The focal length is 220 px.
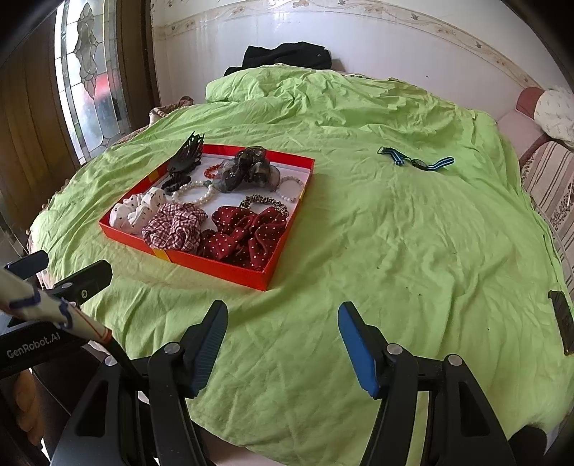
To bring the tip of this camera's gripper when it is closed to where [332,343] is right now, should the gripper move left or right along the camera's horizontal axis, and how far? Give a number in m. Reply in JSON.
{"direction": "right", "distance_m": 0.042}

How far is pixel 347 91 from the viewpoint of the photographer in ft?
1.692

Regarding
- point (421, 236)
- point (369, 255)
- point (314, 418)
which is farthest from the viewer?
point (421, 236)

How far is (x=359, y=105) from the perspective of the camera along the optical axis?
0.510 metres

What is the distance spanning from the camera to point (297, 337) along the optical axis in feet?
0.596

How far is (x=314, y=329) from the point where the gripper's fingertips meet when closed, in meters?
0.073

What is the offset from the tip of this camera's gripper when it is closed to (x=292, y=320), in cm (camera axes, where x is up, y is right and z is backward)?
(-3.0, 0.8, -6.4)

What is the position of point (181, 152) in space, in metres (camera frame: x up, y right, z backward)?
(0.178, -0.191, -0.354)

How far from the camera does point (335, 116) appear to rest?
0.548 metres

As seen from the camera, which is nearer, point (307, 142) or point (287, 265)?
point (287, 265)

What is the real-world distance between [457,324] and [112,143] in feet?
4.534

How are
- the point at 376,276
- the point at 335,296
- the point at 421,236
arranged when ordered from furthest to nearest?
the point at 421,236 > the point at 376,276 > the point at 335,296

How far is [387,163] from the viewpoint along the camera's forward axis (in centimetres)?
42.6

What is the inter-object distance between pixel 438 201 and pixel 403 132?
268 millimetres

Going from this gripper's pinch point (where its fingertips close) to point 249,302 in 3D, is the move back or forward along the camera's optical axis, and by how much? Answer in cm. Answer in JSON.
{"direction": "forward", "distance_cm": 6.8}

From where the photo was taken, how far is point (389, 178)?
382 mm

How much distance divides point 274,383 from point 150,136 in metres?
0.689

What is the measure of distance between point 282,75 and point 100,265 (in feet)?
2.486

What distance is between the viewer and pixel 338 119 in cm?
54.9

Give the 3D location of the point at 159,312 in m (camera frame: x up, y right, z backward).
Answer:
(-0.063, -0.120, -0.183)

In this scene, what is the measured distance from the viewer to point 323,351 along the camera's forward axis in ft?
0.570

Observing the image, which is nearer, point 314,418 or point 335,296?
point 314,418

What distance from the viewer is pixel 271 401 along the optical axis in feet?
0.484

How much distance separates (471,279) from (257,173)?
34.3 cm

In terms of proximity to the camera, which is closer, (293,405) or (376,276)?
(293,405)

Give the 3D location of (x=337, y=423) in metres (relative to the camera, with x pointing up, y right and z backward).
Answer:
(-0.144, 0.044, -0.132)

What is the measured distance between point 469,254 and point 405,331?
207mm
